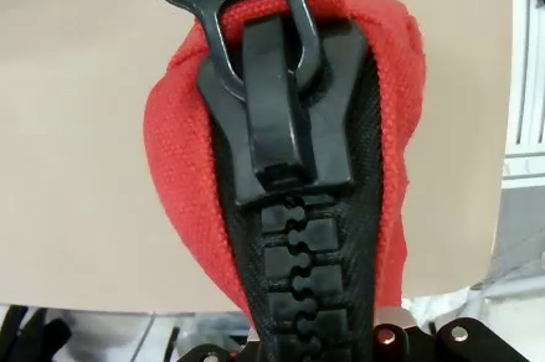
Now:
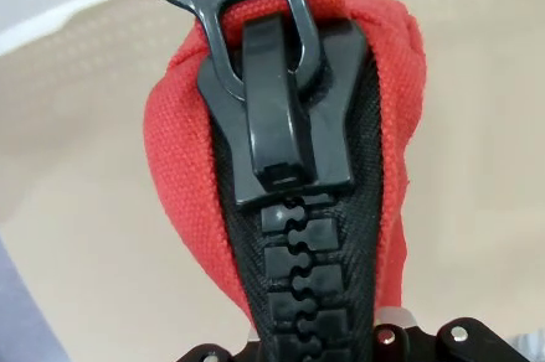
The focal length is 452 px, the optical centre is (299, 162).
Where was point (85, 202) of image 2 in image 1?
out of view
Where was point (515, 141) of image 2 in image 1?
hidden
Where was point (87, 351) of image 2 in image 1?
out of view
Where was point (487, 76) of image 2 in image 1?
out of view
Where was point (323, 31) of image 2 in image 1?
on the gripper
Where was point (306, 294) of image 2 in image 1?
on the gripper
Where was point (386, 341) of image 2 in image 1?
on the gripper
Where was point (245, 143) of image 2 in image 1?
moved
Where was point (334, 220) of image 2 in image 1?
on the gripper
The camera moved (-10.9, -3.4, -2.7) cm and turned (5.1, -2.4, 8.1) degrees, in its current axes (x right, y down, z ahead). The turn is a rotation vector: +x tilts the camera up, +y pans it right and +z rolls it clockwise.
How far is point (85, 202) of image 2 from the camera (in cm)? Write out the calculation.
Same point in image 1: out of view, so can't triangulate
Depth by eye ≈ 37.6 cm
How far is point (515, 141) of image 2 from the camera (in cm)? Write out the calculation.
Same point in image 1: hidden, so can't triangulate
Depth by eye ≈ 35.6 cm
